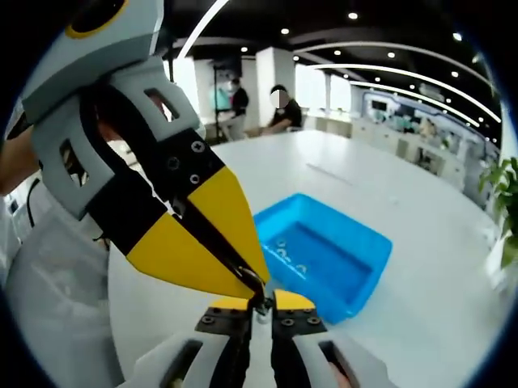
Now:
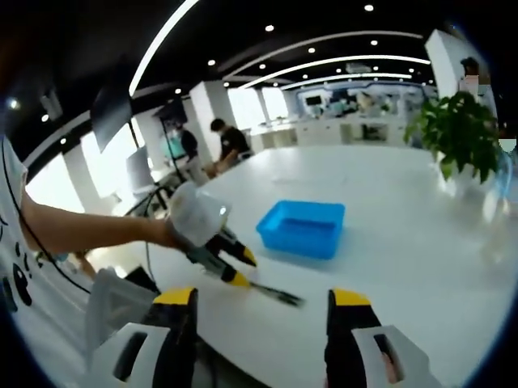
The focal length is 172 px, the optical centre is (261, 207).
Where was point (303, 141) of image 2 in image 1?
[356, 138]
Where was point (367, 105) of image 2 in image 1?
[429, 133]
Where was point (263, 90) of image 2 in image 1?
[332, 77]
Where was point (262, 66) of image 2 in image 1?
[337, 53]
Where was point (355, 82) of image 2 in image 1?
[424, 105]
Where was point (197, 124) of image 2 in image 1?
[255, 86]
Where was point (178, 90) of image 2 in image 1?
[244, 49]
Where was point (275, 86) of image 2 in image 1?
[345, 77]
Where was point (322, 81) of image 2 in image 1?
[393, 91]
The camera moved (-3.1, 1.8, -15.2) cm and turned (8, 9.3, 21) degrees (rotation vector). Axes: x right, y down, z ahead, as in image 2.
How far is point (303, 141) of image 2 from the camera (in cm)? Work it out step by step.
Same point in image 1: (356, 138)
Lens distortion: too large to triangulate
Estimated depth ≈ 270.3 cm
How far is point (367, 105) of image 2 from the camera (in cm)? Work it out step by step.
Same point in image 1: (429, 133)
Lens distortion: too large to triangulate
Estimated depth ≈ 368.8 cm
